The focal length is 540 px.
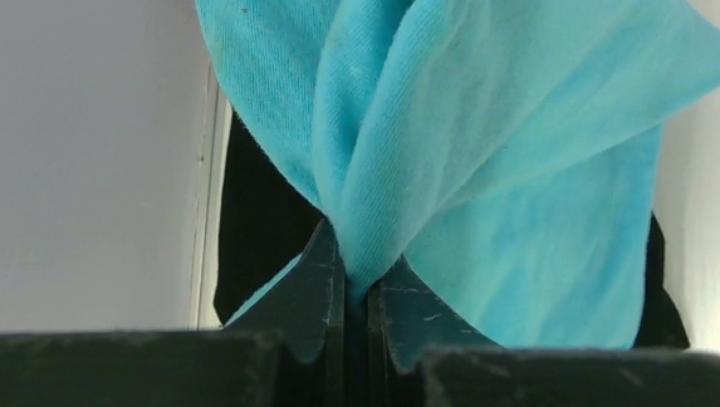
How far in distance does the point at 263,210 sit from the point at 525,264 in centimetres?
20.8

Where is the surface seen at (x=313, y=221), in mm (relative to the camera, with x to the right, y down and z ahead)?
(-31, 12, 363)

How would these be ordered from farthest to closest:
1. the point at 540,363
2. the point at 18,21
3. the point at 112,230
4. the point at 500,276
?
the point at 112,230 > the point at 18,21 > the point at 500,276 > the point at 540,363

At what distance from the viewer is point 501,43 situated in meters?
0.121

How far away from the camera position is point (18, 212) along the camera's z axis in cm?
34.7

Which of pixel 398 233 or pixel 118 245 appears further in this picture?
pixel 118 245

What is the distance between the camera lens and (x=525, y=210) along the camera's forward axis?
0.201 m

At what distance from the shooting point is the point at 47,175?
36.2 cm

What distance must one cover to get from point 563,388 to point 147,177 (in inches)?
17.42

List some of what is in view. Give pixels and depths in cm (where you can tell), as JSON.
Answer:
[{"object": "turquoise t-shirt", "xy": [495, 116]}, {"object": "black t-shirt", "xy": [255, 225], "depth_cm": 36.8}]

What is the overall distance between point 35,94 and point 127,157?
84 mm

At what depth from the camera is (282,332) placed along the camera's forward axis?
0.259 feet

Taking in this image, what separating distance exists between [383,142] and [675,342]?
9.74 inches

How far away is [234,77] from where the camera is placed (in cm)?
11.7

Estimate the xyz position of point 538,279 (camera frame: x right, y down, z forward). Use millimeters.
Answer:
(68, 29, 211)

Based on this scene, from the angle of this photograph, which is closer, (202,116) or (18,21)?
(18,21)

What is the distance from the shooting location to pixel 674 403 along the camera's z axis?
0.032 meters

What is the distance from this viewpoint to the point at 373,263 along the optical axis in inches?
4.20
